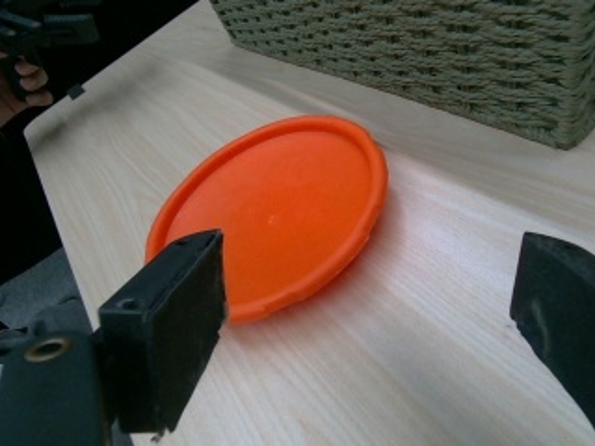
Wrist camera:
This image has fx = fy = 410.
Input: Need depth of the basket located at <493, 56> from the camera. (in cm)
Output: Approximately 18.6 centimetres.
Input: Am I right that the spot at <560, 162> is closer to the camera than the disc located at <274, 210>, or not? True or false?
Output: true
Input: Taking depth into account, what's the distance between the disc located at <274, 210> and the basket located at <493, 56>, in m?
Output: Best guess: 0.143 metres.
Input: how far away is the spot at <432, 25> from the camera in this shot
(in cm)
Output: Maybe 20.6 centimetres.
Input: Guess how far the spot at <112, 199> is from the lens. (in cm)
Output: I'd estimate 35.2 centimetres.
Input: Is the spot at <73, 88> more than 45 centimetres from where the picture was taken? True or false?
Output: true
